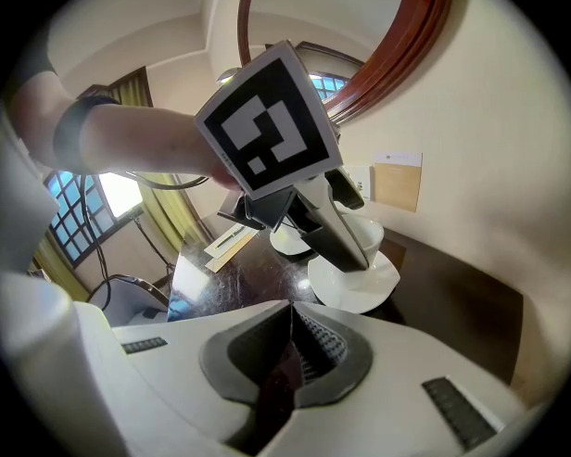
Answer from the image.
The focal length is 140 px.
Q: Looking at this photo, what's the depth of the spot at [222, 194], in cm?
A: 124.9 centimeters.
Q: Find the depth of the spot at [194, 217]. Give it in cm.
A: 122.3 centimeters.
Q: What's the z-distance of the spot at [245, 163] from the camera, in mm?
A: 92 millimeters.
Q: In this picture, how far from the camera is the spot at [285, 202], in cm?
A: 11.0 centimeters.
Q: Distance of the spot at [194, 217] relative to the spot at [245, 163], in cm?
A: 142.0 centimeters.
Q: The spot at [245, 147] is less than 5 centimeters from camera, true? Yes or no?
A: No.
